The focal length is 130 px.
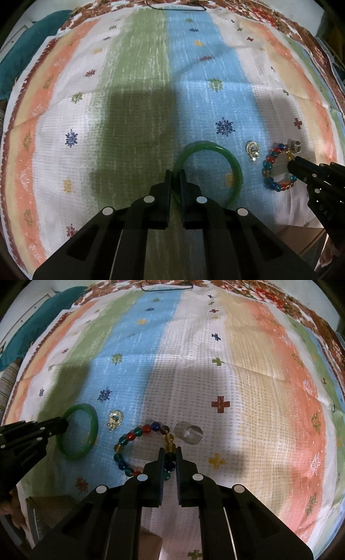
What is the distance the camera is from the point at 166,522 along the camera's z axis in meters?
0.103

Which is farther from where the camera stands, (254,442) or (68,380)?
(68,380)

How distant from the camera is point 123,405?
146 mm

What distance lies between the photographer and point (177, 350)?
0.163m

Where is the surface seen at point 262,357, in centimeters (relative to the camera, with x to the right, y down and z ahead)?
(14.2, -10.0, 15.5)

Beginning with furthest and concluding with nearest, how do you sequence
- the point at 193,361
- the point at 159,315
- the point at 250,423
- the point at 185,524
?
the point at 159,315 → the point at 193,361 → the point at 250,423 → the point at 185,524

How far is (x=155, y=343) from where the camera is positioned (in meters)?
0.171

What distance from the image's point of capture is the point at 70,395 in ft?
0.529

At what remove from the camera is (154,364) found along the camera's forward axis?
0.521ft

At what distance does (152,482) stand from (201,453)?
0.064m

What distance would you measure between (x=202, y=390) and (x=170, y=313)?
0.204 m

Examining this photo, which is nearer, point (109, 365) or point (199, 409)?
point (199, 409)

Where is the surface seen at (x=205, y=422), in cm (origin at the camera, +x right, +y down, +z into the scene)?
(3.4, 0.2, 13.1)

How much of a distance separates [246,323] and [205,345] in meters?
0.153

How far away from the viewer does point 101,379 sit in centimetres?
16.2

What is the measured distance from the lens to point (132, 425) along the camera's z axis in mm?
138

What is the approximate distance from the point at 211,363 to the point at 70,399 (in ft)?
0.692

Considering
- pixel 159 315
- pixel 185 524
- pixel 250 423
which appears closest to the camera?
pixel 185 524

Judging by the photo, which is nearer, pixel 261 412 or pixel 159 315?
pixel 261 412

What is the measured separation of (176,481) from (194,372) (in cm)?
12.2

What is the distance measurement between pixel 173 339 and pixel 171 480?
0.613 feet

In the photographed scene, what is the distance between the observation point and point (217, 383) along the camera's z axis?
143mm

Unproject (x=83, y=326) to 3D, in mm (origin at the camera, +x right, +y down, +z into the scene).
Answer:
(-240, -257, 230)
